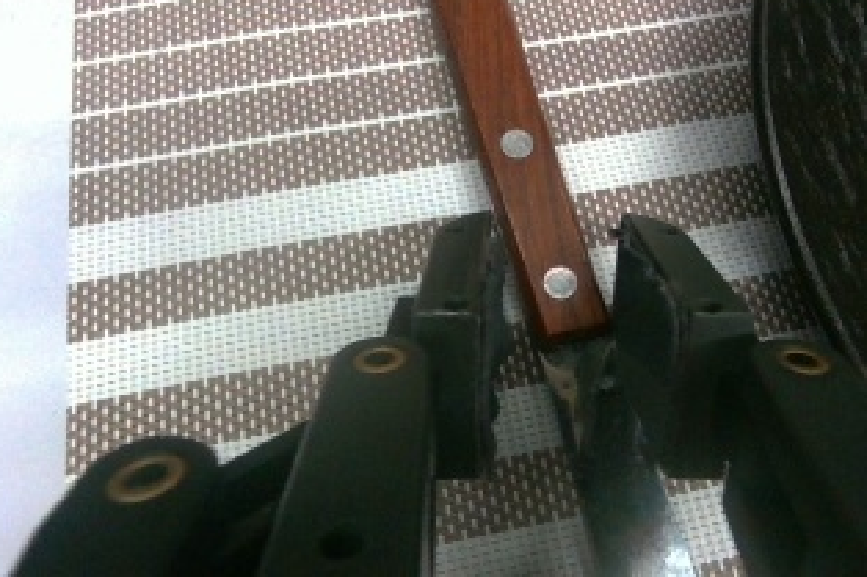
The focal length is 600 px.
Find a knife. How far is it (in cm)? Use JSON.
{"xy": [523, 178], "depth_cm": 11.0}
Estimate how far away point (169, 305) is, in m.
0.11
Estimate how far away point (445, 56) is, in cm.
12.6
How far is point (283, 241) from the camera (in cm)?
11.5
